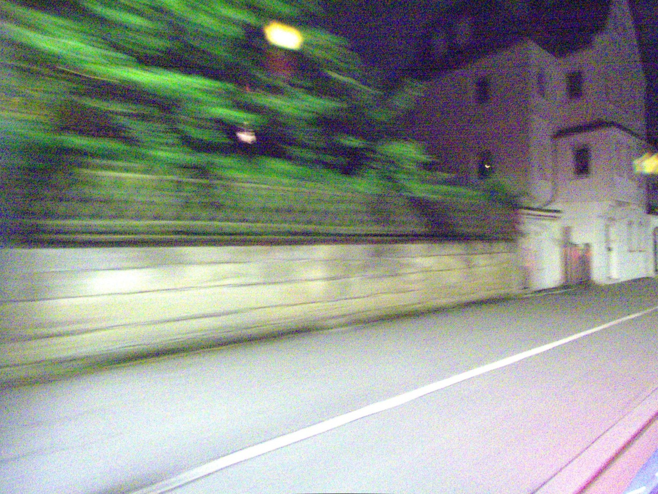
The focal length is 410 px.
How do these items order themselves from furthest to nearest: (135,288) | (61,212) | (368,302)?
(368,302) → (135,288) → (61,212)

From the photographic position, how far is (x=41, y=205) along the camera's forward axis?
4912mm

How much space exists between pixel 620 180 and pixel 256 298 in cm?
1457

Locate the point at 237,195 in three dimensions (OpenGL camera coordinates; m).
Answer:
(-1.34, 0.73, -6.02)

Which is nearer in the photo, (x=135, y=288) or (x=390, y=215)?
(x=135, y=288)

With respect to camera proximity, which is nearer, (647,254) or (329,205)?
(329,205)

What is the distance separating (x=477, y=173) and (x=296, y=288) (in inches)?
491

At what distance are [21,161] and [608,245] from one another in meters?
17.4

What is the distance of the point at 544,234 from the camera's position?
12866 millimetres

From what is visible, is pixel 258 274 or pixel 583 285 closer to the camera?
pixel 258 274

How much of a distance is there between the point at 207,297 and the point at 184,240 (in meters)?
0.81

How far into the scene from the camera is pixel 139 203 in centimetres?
560

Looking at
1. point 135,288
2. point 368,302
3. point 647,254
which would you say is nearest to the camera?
point 135,288

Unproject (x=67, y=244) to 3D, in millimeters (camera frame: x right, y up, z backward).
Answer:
(-2887, 25, -4636)

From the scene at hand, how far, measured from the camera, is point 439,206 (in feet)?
30.5

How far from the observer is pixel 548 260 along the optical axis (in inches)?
514

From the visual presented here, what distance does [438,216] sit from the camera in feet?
29.2

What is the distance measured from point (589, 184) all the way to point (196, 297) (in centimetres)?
1491

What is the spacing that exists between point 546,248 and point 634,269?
23.4 ft

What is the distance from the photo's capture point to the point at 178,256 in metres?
5.40

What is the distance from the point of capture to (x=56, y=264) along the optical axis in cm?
459

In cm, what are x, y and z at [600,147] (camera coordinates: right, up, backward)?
(988, 347, -1444)

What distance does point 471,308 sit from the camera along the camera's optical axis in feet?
28.9
